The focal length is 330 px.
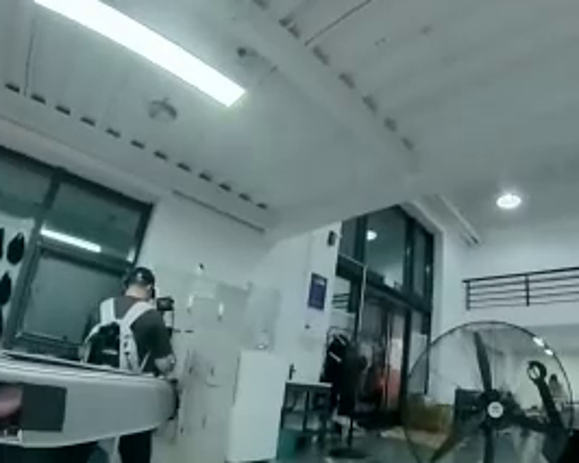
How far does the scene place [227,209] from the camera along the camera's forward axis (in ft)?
11.682

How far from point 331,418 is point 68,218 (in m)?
3.677

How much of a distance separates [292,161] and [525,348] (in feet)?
7.778

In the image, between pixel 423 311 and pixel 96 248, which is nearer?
pixel 96 248

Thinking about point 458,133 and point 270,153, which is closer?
point 458,133

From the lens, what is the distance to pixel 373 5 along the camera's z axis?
1.558m

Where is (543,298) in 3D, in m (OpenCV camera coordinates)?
(5.342, 1.236, 5.566)

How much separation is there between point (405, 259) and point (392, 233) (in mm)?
630

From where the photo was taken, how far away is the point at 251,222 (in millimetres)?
3709

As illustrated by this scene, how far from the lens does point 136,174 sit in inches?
119.48

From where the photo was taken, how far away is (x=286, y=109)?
7.862ft

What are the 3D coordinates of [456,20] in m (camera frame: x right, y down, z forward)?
(0.797, -1.146, 1.494)

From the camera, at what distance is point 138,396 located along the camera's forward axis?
14.3 cm

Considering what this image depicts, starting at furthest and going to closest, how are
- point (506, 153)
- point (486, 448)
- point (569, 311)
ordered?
point (569, 311) > point (506, 153) > point (486, 448)

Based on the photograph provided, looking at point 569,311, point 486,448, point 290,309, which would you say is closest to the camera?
point 486,448

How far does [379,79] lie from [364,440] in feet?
13.318

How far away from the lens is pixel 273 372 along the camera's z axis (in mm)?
2945

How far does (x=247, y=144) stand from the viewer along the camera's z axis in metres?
2.861

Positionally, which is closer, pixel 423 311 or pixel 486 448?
pixel 486 448

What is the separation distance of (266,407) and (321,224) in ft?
6.066

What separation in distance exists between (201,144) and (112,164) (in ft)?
2.688

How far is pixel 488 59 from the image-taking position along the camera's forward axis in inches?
64.17

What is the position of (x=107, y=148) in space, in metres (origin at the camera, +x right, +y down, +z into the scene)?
(-1.622, -0.772, 2.912)
